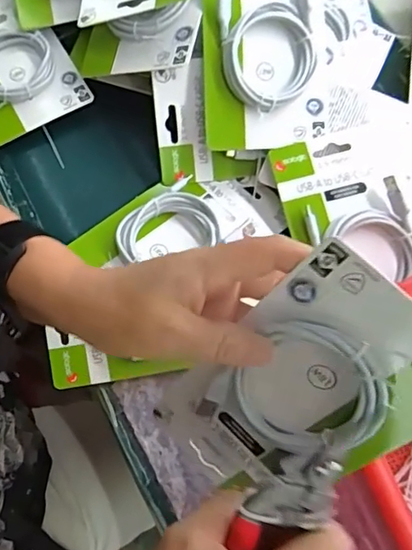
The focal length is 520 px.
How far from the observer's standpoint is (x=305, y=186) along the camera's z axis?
1.499 ft

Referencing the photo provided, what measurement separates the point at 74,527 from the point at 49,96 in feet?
1.336

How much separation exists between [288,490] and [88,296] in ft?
0.447

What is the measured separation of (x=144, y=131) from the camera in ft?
1.558

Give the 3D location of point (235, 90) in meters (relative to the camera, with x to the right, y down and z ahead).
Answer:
(0.016, -0.147, 0.448)

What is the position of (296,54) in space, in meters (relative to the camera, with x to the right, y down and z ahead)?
(0.064, -0.177, 0.463)

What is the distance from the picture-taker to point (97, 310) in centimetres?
27.8

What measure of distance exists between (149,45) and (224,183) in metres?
0.129

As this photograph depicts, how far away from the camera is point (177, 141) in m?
0.458

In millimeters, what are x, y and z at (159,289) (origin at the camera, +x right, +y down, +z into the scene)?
(-27, 8, 273)

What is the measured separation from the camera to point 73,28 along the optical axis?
1.599 feet

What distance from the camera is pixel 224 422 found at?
0.332 m

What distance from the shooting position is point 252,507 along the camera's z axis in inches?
9.55

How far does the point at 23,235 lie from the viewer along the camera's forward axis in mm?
305

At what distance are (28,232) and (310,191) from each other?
0.801 ft

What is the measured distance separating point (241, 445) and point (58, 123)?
1.043ft

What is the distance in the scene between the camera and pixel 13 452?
16.25 inches
